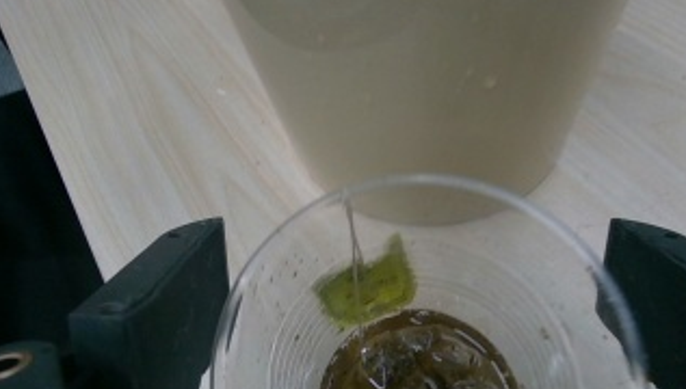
Operator: which one is more distant the spot at pixel (613, 178) or the spot at pixel (249, 135)
Robot: the spot at pixel (249, 135)
Operator: How much is the distance from the spot at pixel (641, 106) to the spot at pixel (613, 178)? A rough figure will do.
Robot: approximately 5 cm
Operator: Let me check the distance from the spot at pixel (682, 55) to the spot at pixel (236, 193). A rough figure will do.
Robot: approximately 24 cm
Operator: From where the camera is, is the spot at pixel (641, 106) the more distant one compared to the spot at pixel (176, 247)?
Robot: yes
Operator: Find the depth of the spot at pixel (236, 193). A rough figure will do.
Robot: approximately 22 cm
Operator: how far away is the spot at pixel (74, 37) from the camera in this shot
A rough figure will do.
Robot: approximately 31 cm
Operator: What's the range from the camera to the spot at pixel (682, 55)? A rough figure will do.
Robot: approximately 24 cm
Operator: How much is the distance from the spot at pixel (74, 37) to the spot at pixel (176, 247)? A rough figure will do.
Robot: approximately 28 cm
